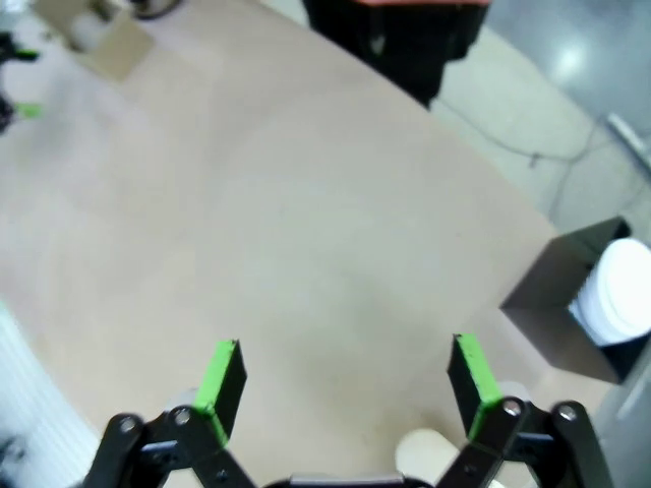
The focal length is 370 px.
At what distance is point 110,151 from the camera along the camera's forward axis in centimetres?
42.7

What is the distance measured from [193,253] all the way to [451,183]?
1.008ft

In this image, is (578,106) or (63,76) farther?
(578,106)

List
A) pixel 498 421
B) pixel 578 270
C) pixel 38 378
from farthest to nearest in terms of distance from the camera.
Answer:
pixel 38 378 > pixel 578 270 > pixel 498 421

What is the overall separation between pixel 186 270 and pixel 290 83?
0.26 metres

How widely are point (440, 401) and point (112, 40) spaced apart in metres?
0.60

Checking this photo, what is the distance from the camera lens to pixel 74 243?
0.41 metres

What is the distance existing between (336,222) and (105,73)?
377 mm

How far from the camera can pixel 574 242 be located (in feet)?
1.10

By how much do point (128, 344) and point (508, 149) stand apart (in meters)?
1.44

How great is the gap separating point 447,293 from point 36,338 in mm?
554

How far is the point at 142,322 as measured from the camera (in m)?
0.40

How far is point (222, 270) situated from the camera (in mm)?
405

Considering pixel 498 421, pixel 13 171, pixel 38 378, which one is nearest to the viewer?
pixel 498 421

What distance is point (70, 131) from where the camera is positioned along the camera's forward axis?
434 millimetres

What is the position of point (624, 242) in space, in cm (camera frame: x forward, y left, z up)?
(25.6, -26.7, 0.9)

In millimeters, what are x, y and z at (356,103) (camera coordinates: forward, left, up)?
(422, -36, 180)

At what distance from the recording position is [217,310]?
401 millimetres

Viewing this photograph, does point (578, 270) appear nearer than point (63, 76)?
Yes

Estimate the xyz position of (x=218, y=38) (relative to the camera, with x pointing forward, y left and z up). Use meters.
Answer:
(0.440, 0.150, 0.297)

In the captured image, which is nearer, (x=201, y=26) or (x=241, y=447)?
(x=241, y=447)

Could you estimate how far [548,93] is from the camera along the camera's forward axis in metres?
1.36

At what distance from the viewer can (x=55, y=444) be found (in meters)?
1.08
